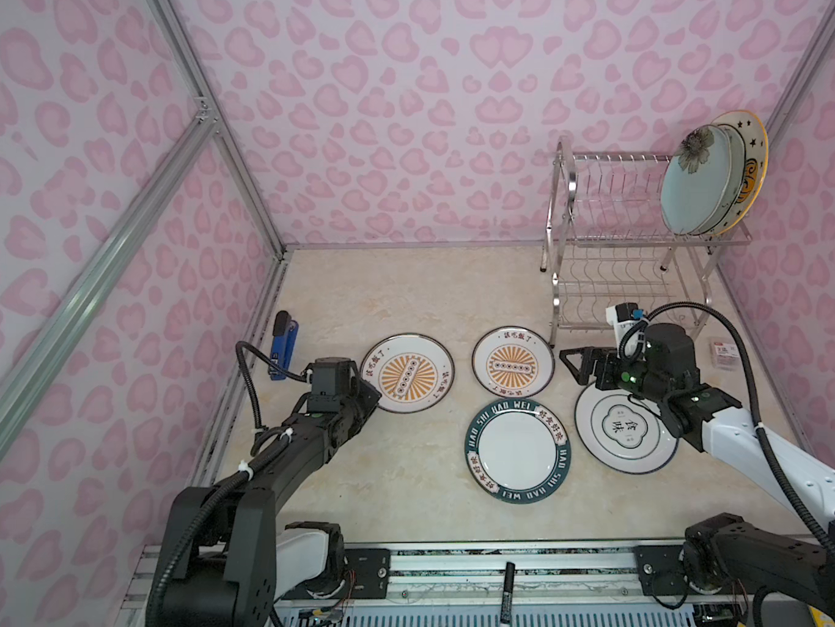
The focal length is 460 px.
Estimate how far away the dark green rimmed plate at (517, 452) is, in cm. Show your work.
True size ≈ 20.1 cm
Edge pixels: (464, 452), (570, 452)
Size in pixels = 570 - 464 = 106 px
Depth = focal length × true size / size in pixels = 460 × 20.1 / 106 = 87.2 cm
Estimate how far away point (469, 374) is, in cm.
98.5
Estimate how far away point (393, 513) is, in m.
0.813
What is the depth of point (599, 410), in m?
0.925
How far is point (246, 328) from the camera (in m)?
1.126
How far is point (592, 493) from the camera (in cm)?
83.2
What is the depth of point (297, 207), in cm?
117.4
